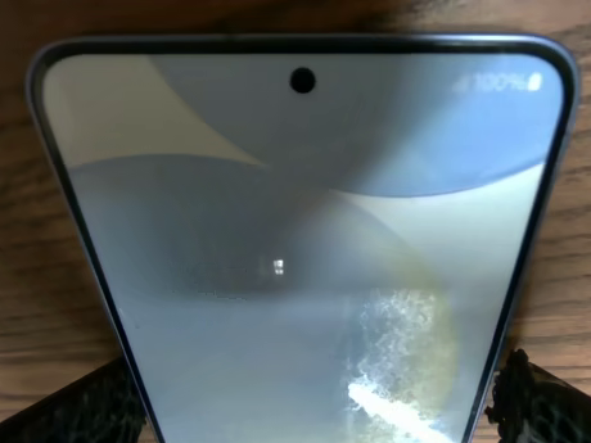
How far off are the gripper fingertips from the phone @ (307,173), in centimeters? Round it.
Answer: 5 cm away.
